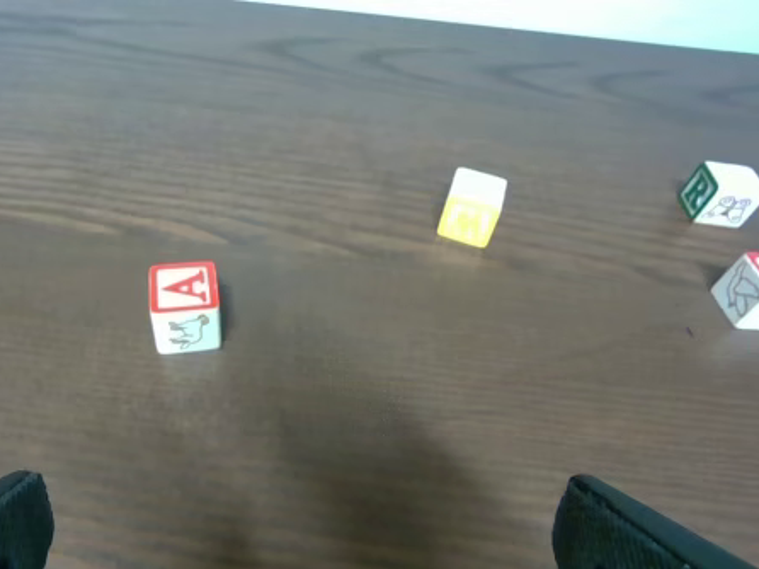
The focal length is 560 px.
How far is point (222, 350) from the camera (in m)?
0.264
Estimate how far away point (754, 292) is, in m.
0.289
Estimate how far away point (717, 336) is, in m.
0.296
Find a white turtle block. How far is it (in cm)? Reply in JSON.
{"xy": [724, 193], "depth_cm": 34.0}
